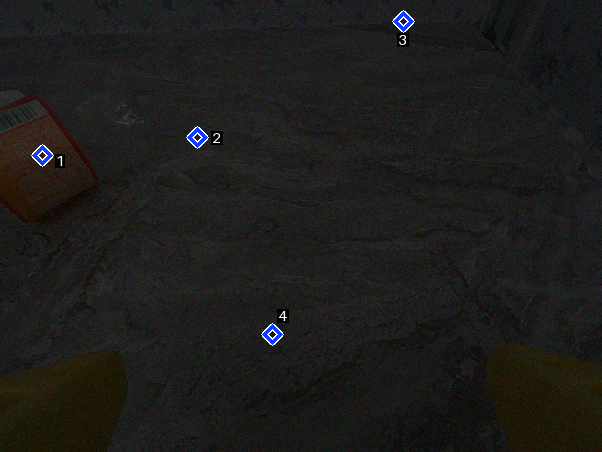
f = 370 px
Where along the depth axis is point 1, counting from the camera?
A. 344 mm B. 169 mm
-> B
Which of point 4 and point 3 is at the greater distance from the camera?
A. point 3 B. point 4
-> A
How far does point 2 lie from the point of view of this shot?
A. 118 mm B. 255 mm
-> B
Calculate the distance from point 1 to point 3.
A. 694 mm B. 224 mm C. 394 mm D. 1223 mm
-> C
